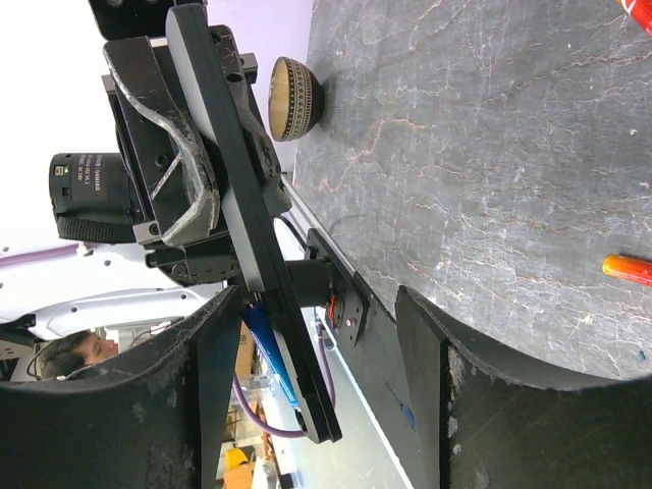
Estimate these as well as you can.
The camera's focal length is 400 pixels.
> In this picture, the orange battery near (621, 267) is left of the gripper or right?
Right.
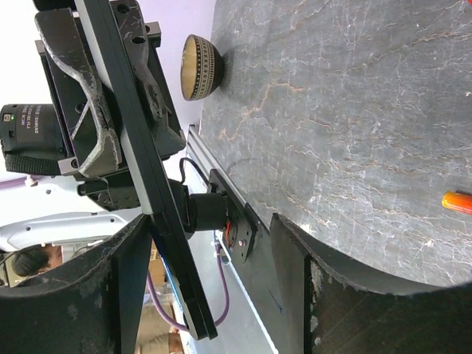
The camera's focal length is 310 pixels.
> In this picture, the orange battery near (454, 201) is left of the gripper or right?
Right.
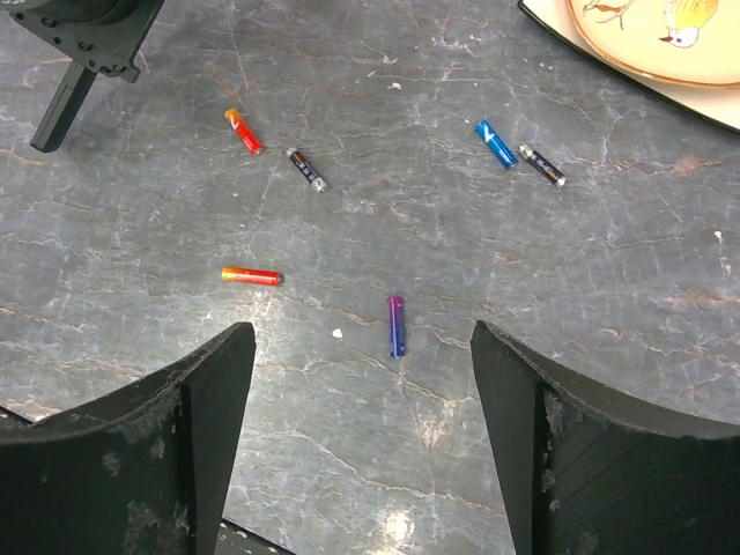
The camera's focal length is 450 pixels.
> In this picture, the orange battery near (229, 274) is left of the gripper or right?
Left.
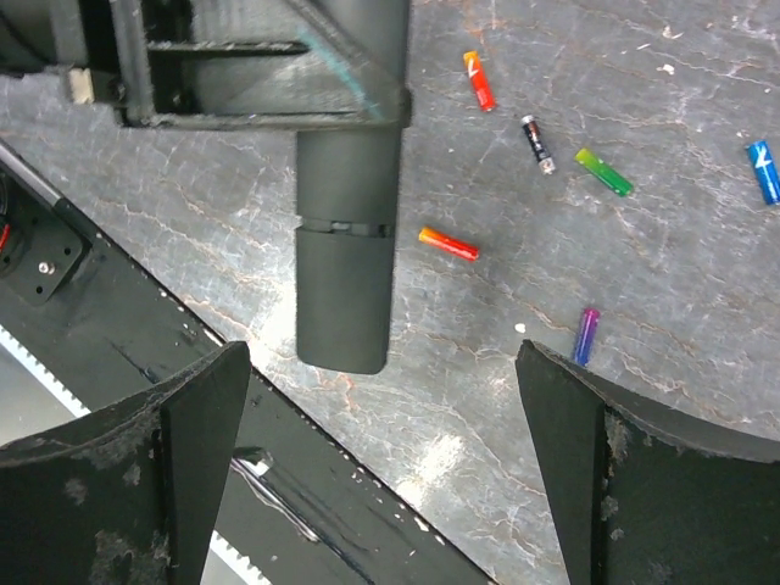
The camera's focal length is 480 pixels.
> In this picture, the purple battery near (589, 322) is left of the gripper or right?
Right.
